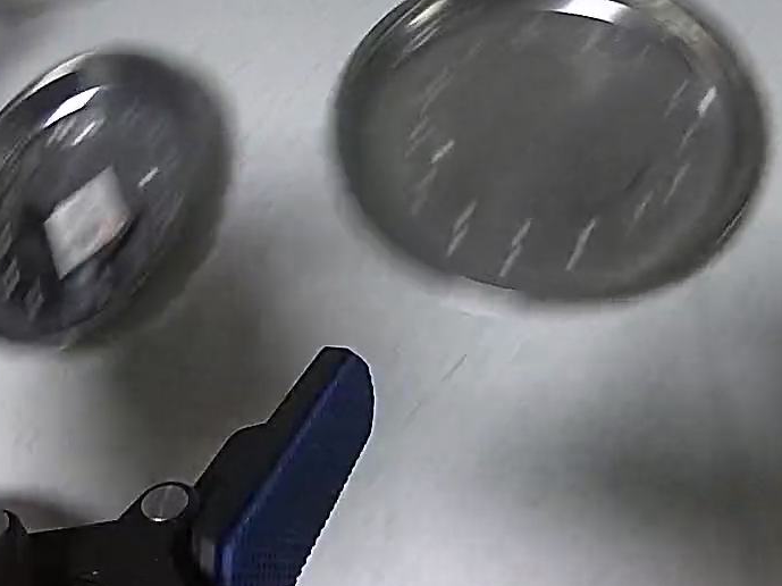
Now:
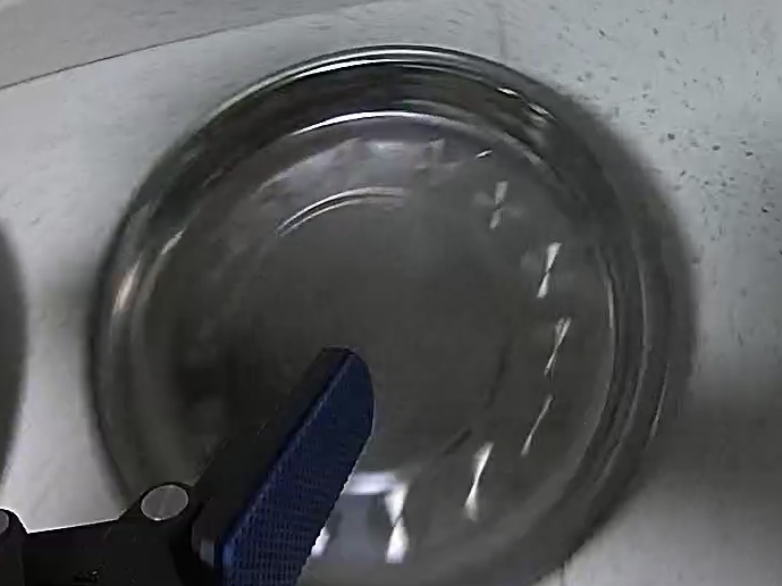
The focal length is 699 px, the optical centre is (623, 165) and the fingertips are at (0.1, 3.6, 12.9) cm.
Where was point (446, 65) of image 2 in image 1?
out of view
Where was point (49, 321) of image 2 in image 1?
[261, 136]
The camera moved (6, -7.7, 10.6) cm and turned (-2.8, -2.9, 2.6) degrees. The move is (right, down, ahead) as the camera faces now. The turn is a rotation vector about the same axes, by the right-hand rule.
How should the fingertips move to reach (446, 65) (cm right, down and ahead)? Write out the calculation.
In image 1: out of view, so can't triangulate
Estimated depth ≈ 22.2 cm
Right of the camera ≈ -5.8 cm
Down from the camera ≈ -3.3 cm
Offset = (right, down, depth) − fingertips = (-5.8, -3.3, 22.2) − (0.1, 3.6, 12.9) = (-5.9, -6.9, 9.3) cm
Would the fingertips close on that exact spot? no
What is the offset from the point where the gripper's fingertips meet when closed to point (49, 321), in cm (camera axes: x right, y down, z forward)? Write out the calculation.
In image 1: (261, 136)
Lens distortion: too large to triangulate
Estimated depth ≈ 18.2 cm
Right of the camera ≈ -20.6 cm
Down from the camera ≈ 5.6 cm
Offset = (right, down, depth) − fingertips = (-20.6, 5.6, 18.2) − (0.1, 3.6, 12.9) = (-20.7, 2.0, 5.3) cm
Would the fingertips close on that exact spot? no
